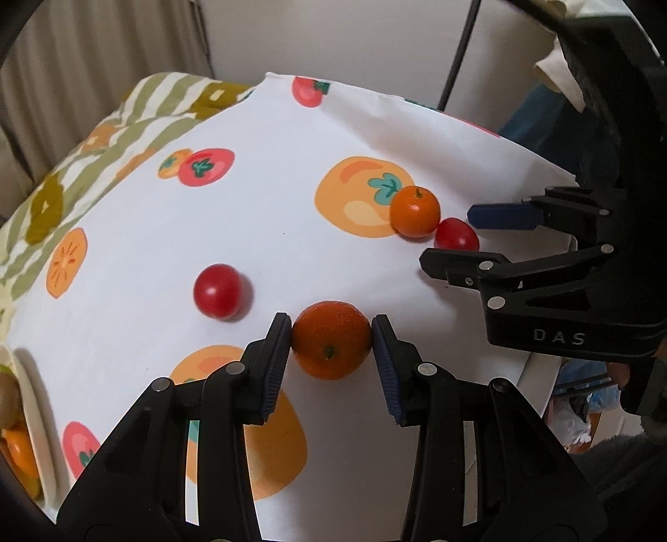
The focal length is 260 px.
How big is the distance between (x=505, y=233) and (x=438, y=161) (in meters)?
0.08

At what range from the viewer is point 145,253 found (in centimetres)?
16.7

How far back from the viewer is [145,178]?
21.4cm

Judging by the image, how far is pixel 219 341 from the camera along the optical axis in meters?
0.14

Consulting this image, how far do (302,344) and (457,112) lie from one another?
0.69 m

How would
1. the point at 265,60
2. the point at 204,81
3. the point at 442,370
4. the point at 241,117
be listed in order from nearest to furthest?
1. the point at 442,370
2. the point at 241,117
3. the point at 204,81
4. the point at 265,60

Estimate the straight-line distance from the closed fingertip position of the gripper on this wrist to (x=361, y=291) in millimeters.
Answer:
35

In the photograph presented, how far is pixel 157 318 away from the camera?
142 mm

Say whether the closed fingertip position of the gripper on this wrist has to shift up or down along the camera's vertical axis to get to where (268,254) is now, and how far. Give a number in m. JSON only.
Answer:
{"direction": "up", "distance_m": 0.036}

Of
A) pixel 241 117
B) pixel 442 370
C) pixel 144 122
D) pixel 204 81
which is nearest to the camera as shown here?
pixel 442 370

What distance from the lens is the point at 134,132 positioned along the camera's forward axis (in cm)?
50.0

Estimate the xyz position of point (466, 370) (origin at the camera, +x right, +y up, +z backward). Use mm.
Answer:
(81, -70, -129)

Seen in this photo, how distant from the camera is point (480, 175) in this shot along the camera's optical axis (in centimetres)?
16.5

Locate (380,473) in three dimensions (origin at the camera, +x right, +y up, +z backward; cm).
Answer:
(2.6, -11.8, -10.0)

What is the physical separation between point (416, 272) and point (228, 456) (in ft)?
0.49

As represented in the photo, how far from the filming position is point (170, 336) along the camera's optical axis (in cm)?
13.6

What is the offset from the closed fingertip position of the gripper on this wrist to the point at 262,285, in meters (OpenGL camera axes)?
(-0.043, 0.016, -0.027)

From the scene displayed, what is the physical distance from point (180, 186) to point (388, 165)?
7.62 inches

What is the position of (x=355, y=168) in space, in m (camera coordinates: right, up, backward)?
(0.020, 0.076, -0.215)

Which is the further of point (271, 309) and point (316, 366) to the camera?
point (271, 309)

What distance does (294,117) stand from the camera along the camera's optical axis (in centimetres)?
25.9

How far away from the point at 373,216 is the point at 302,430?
0.494ft

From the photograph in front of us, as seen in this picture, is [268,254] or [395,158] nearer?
[268,254]

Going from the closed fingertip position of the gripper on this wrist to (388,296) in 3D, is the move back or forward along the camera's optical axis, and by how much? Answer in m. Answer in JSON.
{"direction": "forward", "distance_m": 0.025}

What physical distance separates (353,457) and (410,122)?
235 millimetres

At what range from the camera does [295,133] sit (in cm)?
24.3

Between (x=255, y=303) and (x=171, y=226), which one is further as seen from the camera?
(x=171, y=226)
